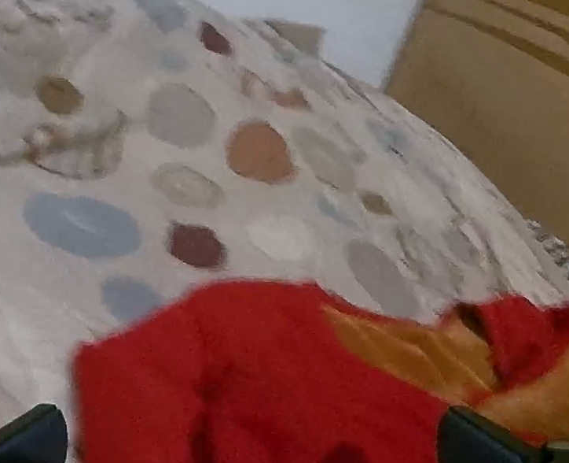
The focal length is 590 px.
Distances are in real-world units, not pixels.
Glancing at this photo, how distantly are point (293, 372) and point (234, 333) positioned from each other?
33 mm

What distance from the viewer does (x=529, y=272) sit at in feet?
1.868

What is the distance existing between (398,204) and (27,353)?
0.397m

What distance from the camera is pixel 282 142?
18.56 inches

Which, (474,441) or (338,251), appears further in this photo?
(338,251)

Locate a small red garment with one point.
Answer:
(286, 416)

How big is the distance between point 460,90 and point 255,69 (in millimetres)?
922

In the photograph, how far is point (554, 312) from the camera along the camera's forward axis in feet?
1.462

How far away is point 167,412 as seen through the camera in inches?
8.08

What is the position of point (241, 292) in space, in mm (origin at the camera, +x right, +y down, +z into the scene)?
(-22, 31, 293)

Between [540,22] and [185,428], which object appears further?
[540,22]

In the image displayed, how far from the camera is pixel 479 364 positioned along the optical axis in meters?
0.373

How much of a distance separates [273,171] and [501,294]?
242 mm

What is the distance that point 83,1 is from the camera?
445 mm

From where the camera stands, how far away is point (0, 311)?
240 mm

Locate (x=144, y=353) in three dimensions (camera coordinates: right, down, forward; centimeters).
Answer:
(-5.9, 5.1, 23.7)

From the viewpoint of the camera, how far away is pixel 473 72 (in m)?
1.299

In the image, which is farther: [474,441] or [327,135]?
[327,135]
